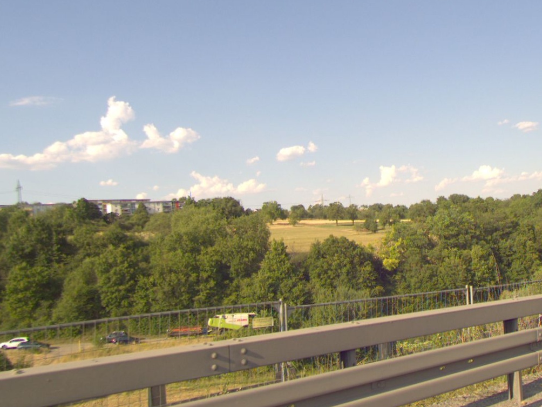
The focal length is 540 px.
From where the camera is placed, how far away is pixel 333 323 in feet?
183

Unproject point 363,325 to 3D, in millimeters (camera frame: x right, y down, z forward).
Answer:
(9844, 12538, 55986)

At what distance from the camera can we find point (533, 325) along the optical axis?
888cm

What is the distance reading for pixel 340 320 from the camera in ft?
182

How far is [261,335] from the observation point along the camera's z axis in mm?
57162

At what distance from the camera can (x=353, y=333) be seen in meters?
56.4

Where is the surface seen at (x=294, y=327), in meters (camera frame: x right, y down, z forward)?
(2.68, 13.28, 59.57)

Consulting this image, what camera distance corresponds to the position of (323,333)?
56683mm

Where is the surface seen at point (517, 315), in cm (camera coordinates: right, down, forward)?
(3039, 1325, 6235)

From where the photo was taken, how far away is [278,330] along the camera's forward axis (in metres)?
56.9

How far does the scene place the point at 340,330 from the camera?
182 feet

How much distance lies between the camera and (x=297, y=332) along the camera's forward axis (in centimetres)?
5983
